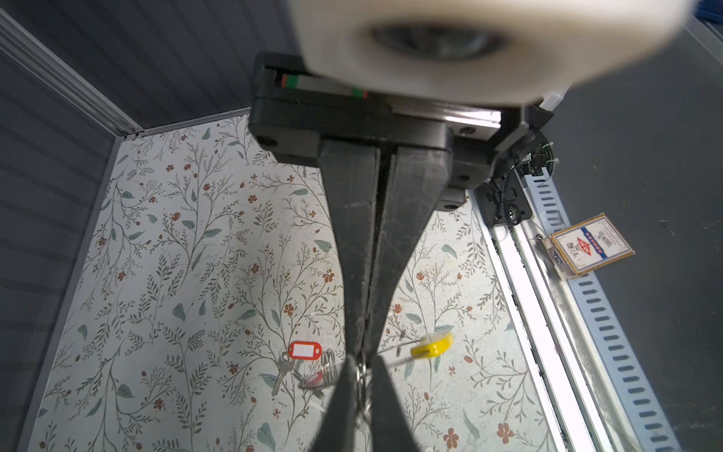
Q: What depth would a depth sensor at the camera report for the spot at pixel x=629, y=147? Roughly is fine.
A: 422 millimetres.
Q: hey which is further back, the spot at pixel x=120, y=171 or the spot at pixel x=157, y=384
A: The spot at pixel x=120, y=171.
Q: Taking the spot at pixel x=329, y=284 as the closer one, how much farther is the spot at pixel x=189, y=191? Roughly is fine.
A: 103 millimetres.
Q: So how far is the spot at pixel x=189, y=191 from the spot at pixel x=120, y=171? Roughly is fine.
A: 187 millimetres.
Q: Camera distance of the spot at pixel x=538, y=430? Roughly is fine.
A: 300 millimetres.
